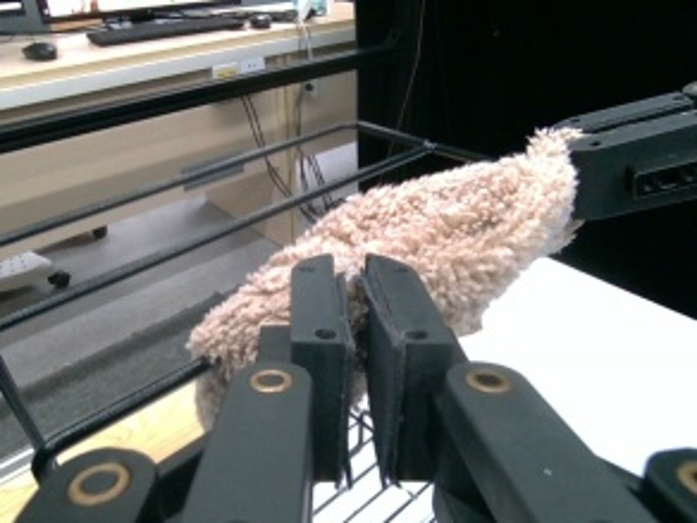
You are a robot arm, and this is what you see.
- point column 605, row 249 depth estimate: 1.38 meters
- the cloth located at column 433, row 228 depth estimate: 0.14 meters
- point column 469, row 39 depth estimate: 1.41 meters
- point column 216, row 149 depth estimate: 1.48 meters
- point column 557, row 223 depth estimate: 0.14 meters
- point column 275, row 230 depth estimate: 1.86 meters
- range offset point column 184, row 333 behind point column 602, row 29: 0.24 meters
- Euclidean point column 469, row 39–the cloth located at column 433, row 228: 1.42 meters
